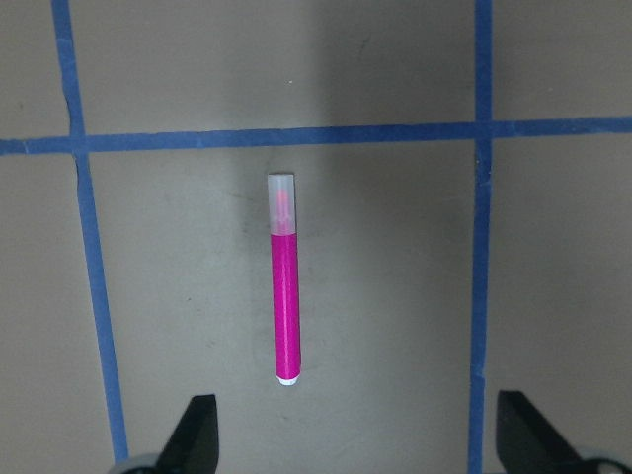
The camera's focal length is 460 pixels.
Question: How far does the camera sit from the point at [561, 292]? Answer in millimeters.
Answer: 295 millimeters from the camera.

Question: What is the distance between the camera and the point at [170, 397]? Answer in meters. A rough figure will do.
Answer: I'd say 0.31 meters.

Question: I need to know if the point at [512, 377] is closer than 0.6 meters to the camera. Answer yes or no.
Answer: yes

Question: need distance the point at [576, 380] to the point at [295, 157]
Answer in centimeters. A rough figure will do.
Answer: Approximately 24 centimeters.

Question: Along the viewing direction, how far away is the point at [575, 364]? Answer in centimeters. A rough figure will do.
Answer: About 31 centimeters.

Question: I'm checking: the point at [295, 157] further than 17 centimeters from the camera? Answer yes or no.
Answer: yes

